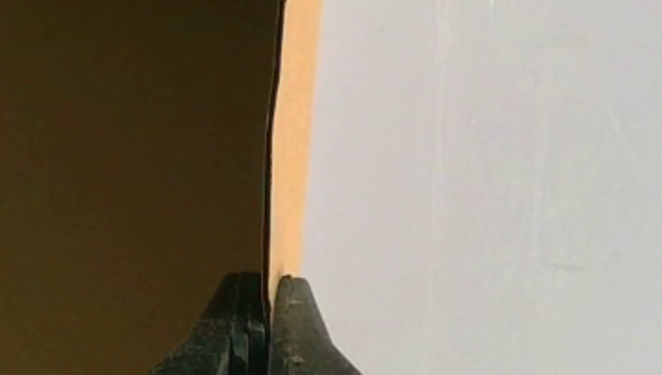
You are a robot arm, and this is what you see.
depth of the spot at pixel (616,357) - 48.5 centimeters
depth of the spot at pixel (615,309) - 48.1 centimeters
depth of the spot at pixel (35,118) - 18.6 centimeters
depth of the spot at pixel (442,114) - 50.7 centimeters
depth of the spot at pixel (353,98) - 52.5 centimeters
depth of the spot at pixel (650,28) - 46.2 centimeters
